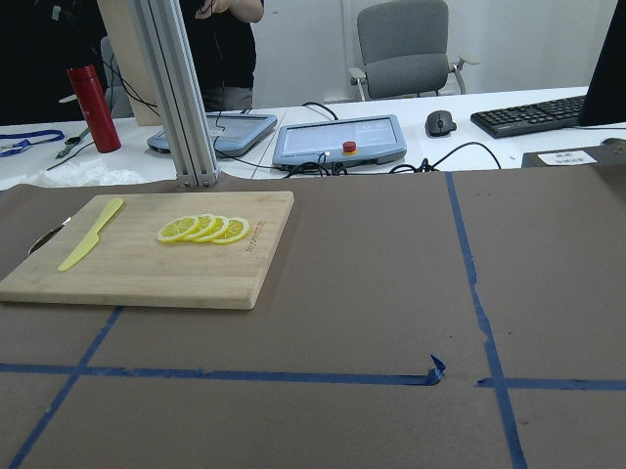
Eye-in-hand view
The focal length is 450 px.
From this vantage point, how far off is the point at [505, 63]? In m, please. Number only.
2.415
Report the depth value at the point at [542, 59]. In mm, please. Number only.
2379
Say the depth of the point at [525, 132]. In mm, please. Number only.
1038
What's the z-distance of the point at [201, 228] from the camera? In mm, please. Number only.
597
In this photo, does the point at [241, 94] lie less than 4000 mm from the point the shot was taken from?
yes
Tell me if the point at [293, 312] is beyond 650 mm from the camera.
no
